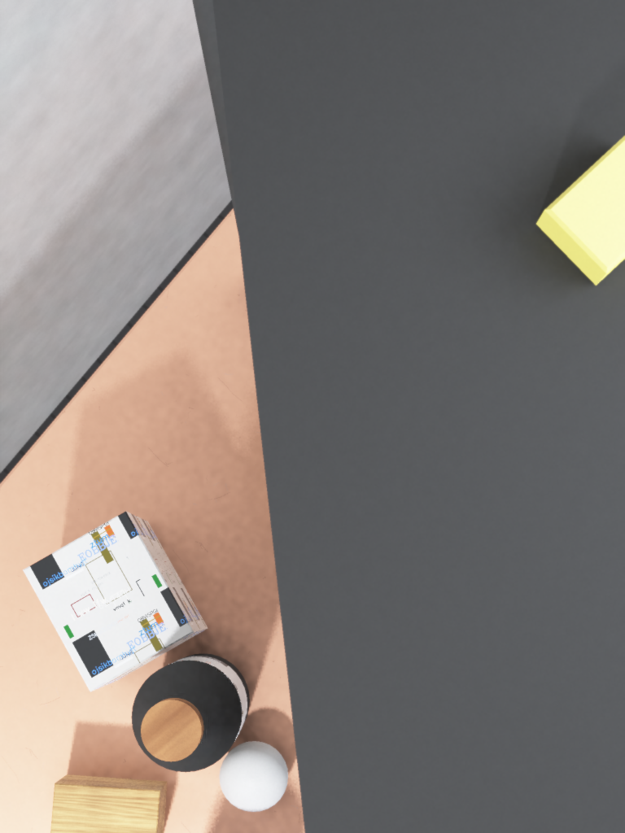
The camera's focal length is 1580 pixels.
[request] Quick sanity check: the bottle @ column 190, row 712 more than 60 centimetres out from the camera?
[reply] yes
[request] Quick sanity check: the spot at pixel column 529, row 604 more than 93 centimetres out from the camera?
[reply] no
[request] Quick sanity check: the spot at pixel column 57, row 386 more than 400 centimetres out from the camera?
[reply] no
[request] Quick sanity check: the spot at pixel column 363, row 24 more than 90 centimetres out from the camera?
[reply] no
